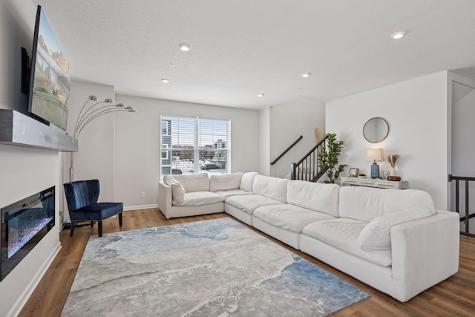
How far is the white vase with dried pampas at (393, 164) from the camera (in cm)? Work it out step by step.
Endpoints: (394, 153), (390, 175)
Physical span ≈ 40.6 cm
Span in pixels = sqrt((394 - 390)^2 + (175 - 153)^2) = 22 px
Focal length ≈ 230 px
Depth = focal length * physical span / span in pixels = 230 * 40.6 / 22 = 424.5 cm
